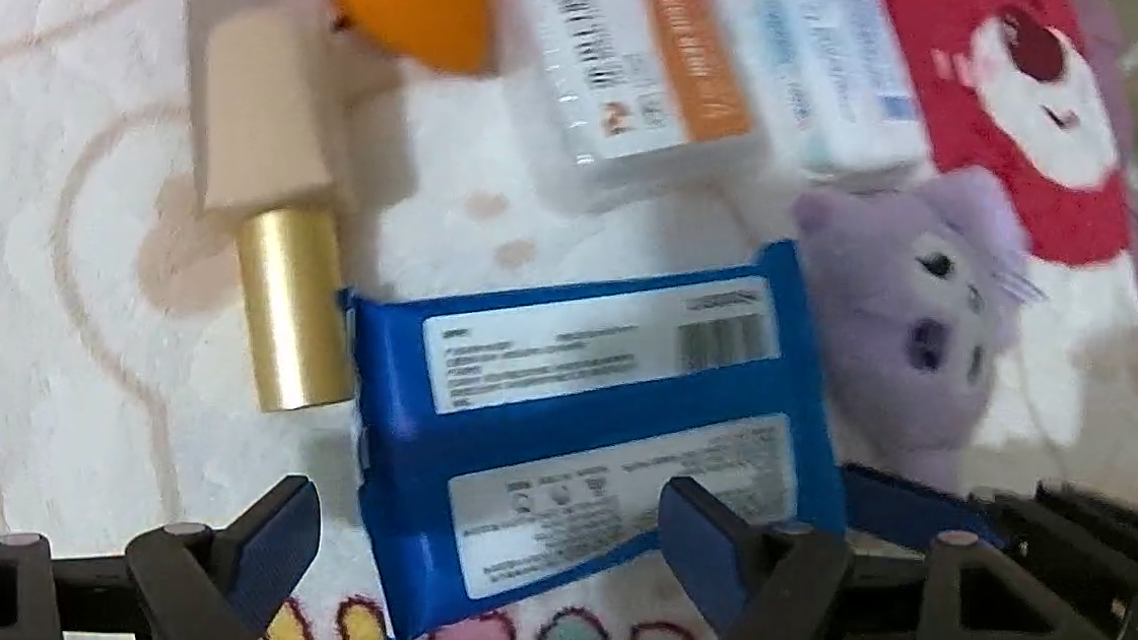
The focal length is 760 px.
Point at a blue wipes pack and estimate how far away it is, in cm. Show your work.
Location: (580, 418)
Endpoints: (562, 286), (613, 566)
Apparent size = sqrt((613 - 562)^2 + (566 - 286)^2) = 285 px
Real size ≈ 6.3 cm
Depth = focal length * real size / apparent size = 760 * 6.3 / 285 = 16.8 cm
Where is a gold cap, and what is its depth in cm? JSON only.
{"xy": [295, 314], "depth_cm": 14.5}
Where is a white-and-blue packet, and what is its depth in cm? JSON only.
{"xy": [831, 51], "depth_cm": 19.2}
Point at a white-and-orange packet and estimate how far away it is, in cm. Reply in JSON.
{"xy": [619, 34], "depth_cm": 16.0}
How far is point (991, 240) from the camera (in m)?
0.179
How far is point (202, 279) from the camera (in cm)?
15.9
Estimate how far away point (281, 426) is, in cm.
15.9
